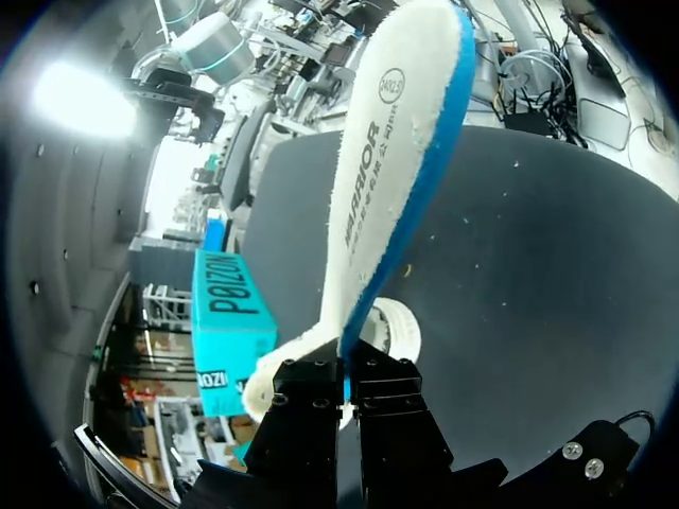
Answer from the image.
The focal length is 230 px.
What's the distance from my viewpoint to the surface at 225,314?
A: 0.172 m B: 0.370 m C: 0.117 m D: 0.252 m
B: 0.370 m
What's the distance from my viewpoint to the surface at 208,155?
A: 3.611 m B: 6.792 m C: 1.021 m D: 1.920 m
A: 3.611 m
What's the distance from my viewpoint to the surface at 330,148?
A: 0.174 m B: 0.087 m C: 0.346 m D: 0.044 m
C: 0.346 m
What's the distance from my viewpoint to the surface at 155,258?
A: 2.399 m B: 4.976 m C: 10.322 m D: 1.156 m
D: 1.156 m
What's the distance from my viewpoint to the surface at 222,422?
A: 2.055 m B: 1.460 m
B: 1.460 m
